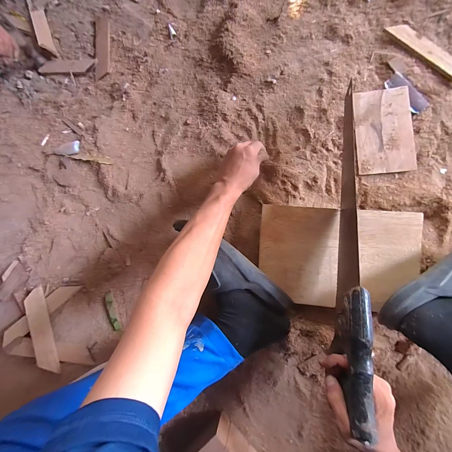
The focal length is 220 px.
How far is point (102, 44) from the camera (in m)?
0.569
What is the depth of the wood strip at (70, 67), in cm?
58.4
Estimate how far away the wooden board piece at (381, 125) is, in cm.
47.0
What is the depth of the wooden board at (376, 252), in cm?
42.0
